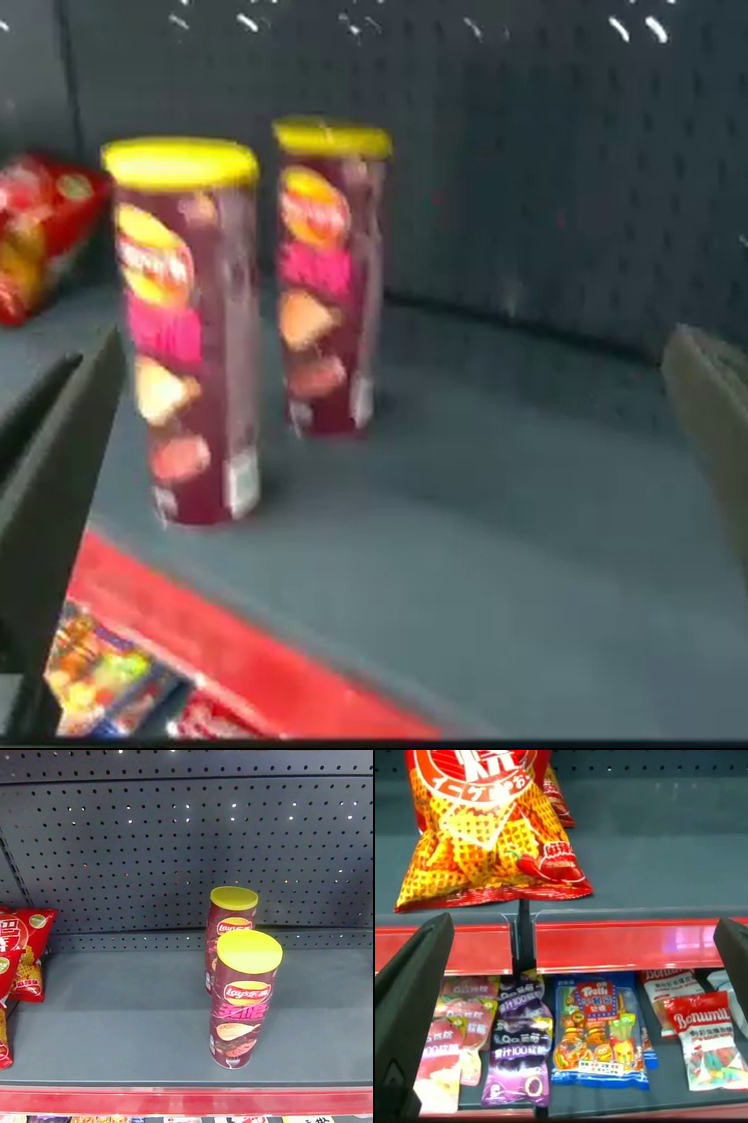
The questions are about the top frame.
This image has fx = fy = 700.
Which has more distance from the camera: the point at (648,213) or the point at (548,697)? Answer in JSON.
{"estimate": "point at (648,213)"}

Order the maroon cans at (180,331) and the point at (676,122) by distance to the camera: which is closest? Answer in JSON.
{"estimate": "maroon cans at (180,331)"}

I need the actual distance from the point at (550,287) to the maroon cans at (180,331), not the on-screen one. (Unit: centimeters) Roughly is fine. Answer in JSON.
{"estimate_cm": 30}

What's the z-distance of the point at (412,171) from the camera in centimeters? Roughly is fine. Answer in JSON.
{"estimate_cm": 55}

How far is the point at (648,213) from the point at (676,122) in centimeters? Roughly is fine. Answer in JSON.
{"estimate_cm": 6}

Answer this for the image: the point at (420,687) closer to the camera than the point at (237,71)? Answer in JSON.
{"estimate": true}

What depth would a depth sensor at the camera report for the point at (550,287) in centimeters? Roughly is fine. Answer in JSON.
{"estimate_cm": 53}

